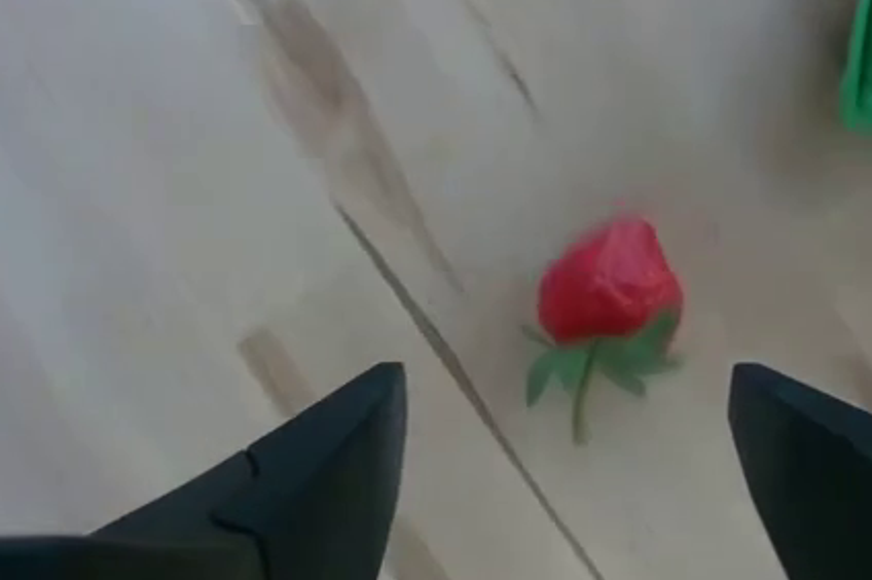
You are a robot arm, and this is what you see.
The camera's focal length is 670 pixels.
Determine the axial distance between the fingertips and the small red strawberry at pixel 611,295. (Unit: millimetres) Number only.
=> 31
